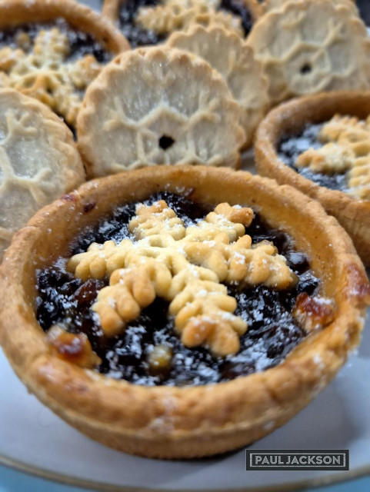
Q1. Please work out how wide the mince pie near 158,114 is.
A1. 6.3 centimeters.

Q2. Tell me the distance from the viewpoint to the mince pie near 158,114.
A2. 28.6 centimeters.

